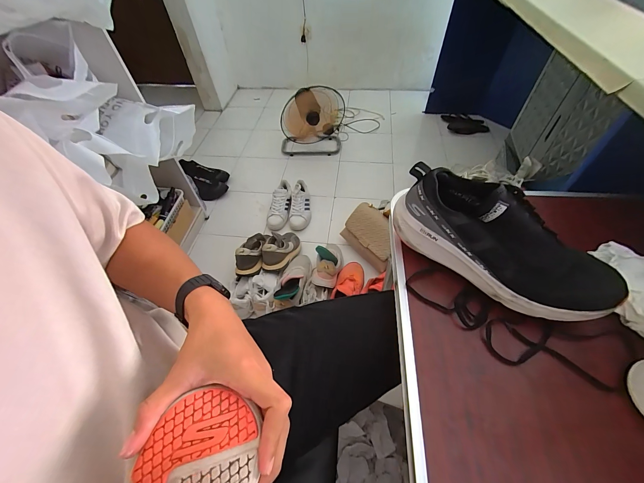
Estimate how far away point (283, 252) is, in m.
1.042
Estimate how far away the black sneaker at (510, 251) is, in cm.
35.3
